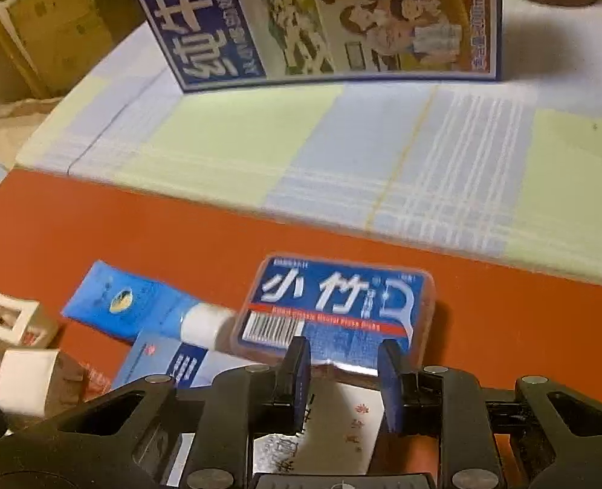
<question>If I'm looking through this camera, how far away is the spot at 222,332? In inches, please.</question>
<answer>8 in</answer>
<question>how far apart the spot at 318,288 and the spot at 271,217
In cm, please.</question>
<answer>9 cm</answer>
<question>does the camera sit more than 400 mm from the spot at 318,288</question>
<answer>no</answer>
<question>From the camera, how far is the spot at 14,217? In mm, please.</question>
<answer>366 mm</answer>
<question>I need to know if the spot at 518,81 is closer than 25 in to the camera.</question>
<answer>yes</answer>
